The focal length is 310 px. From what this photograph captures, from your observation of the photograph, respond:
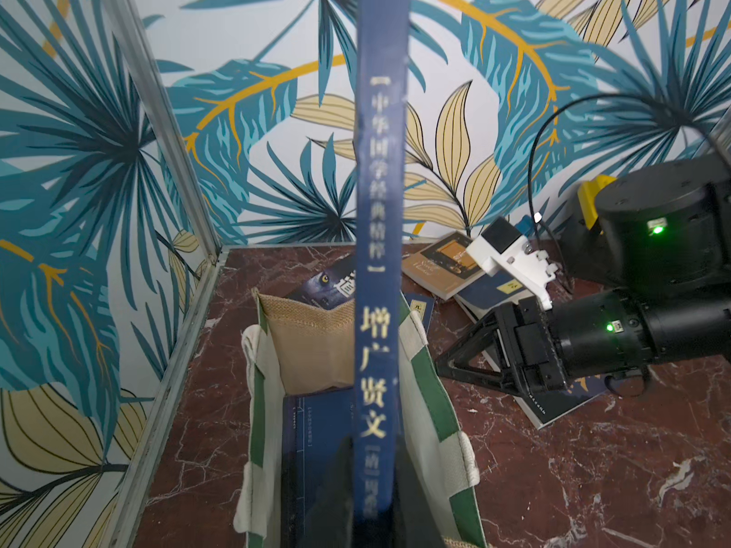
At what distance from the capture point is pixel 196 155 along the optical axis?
0.631 meters

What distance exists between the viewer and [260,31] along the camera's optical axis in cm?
51.2

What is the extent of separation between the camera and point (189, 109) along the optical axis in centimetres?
57.6

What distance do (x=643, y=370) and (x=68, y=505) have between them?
0.599m

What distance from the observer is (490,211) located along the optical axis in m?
0.795

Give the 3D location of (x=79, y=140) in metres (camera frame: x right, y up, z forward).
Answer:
(-0.367, 0.160, 0.398)

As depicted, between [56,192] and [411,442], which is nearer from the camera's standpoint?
[411,442]

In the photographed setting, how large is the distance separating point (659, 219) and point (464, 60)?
528mm

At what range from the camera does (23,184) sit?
0.325m

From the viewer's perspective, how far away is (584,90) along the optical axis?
625mm

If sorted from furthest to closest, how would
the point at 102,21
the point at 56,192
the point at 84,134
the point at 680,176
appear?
the point at 102,21, the point at 84,134, the point at 56,192, the point at 680,176

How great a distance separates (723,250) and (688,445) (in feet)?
1.630

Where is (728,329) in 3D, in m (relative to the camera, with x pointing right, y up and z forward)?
(0.224, -0.032, 0.185)

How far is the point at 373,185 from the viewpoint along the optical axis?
0.186 ft

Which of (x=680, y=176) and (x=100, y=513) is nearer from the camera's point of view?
(x=680, y=176)

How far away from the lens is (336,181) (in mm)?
698

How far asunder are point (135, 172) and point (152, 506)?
0.461 meters

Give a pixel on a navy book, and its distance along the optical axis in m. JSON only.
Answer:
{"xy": [312, 426], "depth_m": 0.425}
